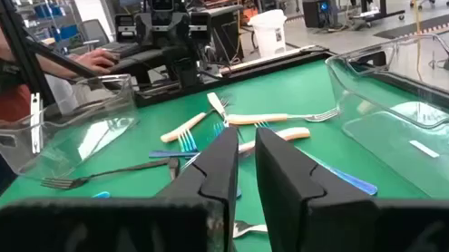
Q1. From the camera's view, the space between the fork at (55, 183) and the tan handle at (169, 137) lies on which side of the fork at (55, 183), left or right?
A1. right

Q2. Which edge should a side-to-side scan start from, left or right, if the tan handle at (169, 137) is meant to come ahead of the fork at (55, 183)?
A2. right

